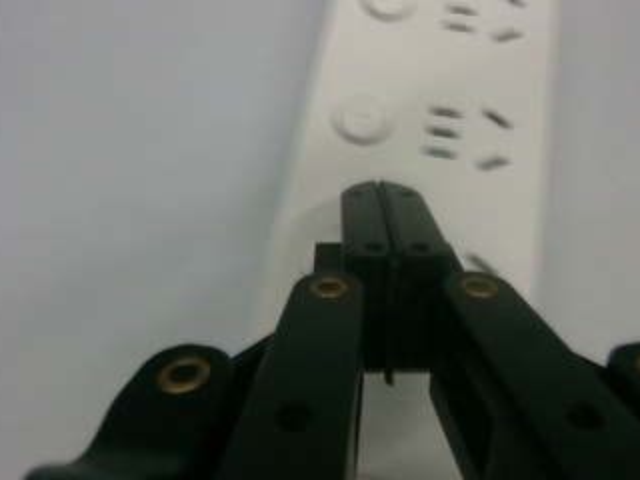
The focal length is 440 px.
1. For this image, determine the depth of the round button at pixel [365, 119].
About 130 millimeters
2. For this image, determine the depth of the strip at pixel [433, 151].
About 118 millimeters
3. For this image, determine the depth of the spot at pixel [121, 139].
About 173 millimeters
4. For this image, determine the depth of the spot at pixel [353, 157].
About 129 millimeters
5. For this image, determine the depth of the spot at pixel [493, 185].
About 110 millimeters
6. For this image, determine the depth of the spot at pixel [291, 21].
About 182 millimeters
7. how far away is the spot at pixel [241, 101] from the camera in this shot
About 173 millimeters
